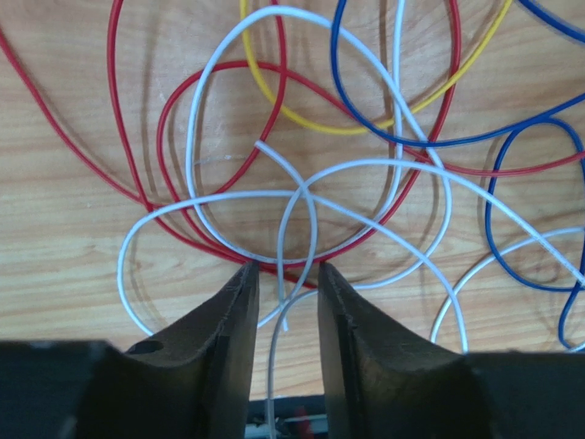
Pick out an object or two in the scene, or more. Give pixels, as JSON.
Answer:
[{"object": "white strand", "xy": [280, 247]}]

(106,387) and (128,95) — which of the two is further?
(128,95)

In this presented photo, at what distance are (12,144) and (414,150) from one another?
0.132 meters

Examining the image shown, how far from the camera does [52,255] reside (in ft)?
0.481

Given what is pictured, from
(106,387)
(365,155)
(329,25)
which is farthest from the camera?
(365,155)

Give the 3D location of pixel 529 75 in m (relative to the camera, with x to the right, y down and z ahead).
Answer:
(0.074, -0.045, 0.123)

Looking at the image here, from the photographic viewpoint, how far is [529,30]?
0.118 metres

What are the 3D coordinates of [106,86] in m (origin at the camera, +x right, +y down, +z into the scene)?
(-0.057, -0.041, 0.121)

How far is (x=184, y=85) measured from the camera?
12.1cm

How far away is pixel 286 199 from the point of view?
0.140 m

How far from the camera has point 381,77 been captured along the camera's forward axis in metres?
0.122

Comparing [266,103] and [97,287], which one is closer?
[266,103]

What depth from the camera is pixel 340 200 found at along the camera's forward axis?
0.140 m

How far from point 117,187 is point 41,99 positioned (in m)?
0.035

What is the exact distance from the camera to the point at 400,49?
11.9cm

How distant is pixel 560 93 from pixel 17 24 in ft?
0.545

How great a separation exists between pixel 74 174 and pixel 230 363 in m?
0.095

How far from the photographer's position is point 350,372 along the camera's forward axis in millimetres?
69
